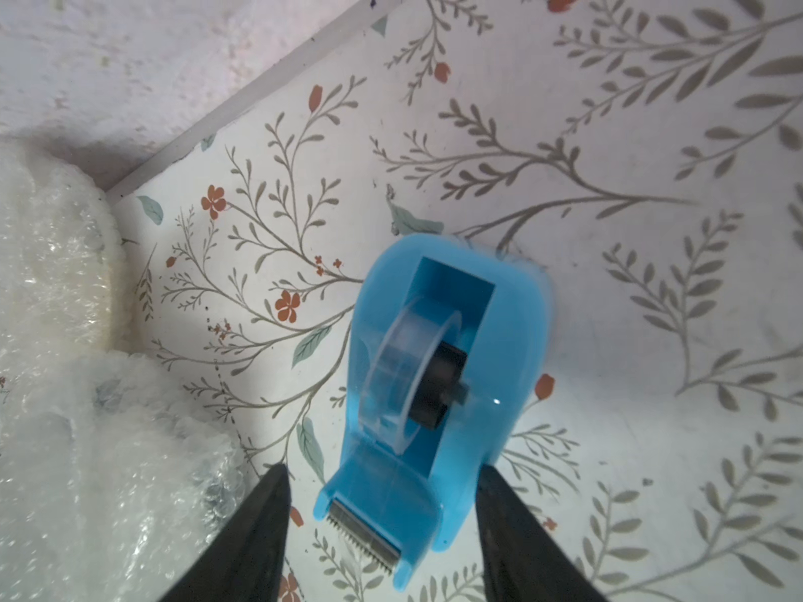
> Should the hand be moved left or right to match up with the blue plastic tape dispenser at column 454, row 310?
right
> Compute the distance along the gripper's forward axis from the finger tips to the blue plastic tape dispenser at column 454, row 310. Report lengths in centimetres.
2.2 centimetres
